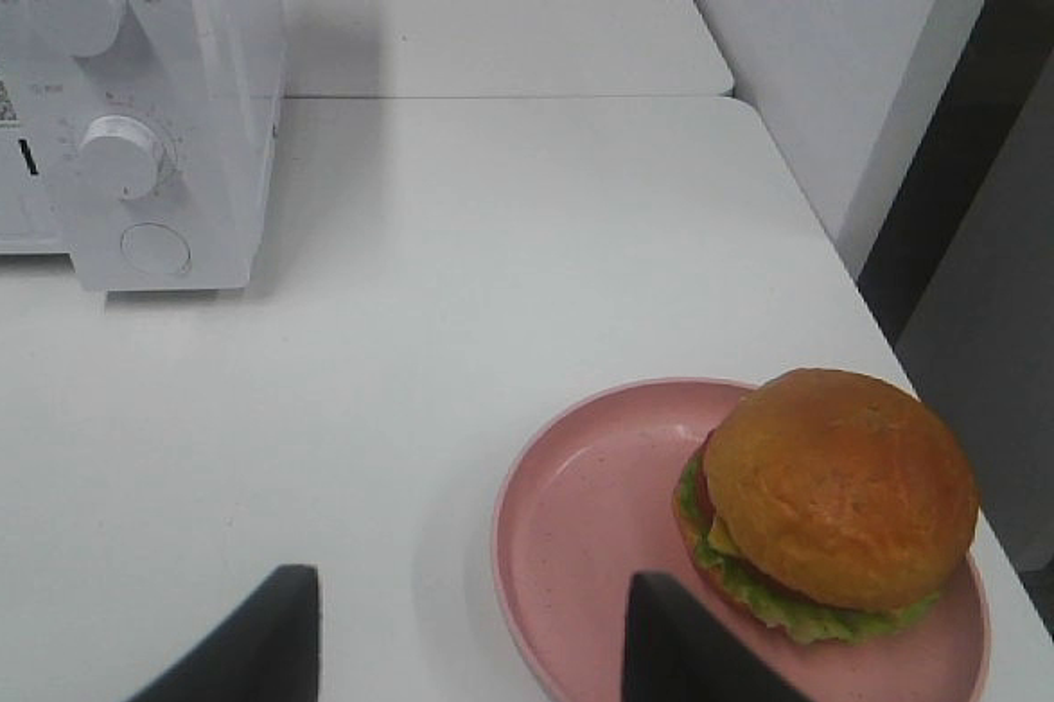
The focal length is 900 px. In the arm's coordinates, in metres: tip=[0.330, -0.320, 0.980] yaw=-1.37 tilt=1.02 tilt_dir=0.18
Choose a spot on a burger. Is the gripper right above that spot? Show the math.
Burger: at (839, 483)
Spot straight below the gripper: below the picture
Offset right in the picture ≈ 0.144 m
Offset up in the picture ≈ 0.131 m
Picture right, in the arm's axes = (cos(yaw), sin(yaw)) = (cos(-1.37), sin(-1.37)) = (0.199, -0.980)
Picture up, in the arm's axes = (-sin(yaw), cos(yaw)) = (0.980, 0.199)
Move = offset right × picture right + offset up × picture up = 0.144 × (0.199, -0.980) + 0.131 × (0.980, 0.199) = (0.157, -0.115) m
New position = tip + move = (0.330, -0.320) + (0.157, -0.115) = (0.487, -0.435) m
Distance to move = √(0.157² + (-0.115)²) = 0.195 m
Lined up (within 0.02 m)? 0.195 ≥ 0.02, so no
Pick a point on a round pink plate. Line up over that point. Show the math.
Round pink plate: at (573, 539)
Spot straight below the gripper: below the picture
Offset right in the picture ≈ 0.059 m
Offset up in the picture ≈ 0.151 m
Picture right, in the arm's axes = (cos(yaw), sin(yaw)) = (cos(-1.37), sin(-1.37)) = (0.199, -0.980)
Picture up, in the arm's axes = (-sin(yaw), cos(yaw)) = (0.980, 0.199)
Move = offset right × picture right + offset up × picture up = 0.059 × (0.199, -0.980) + 0.151 × (0.980, 0.199) = (0.160, -0.028) m
New position = tip + move = (0.330, -0.320) + (0.160, -0.028) = (0.490, -0.348) m
Distance to move = √(0.160² + (-0.028)²) = 0.162 m
Lined up to begin with (within 0.02 m)? 0.162 ≥ 0.02, so no
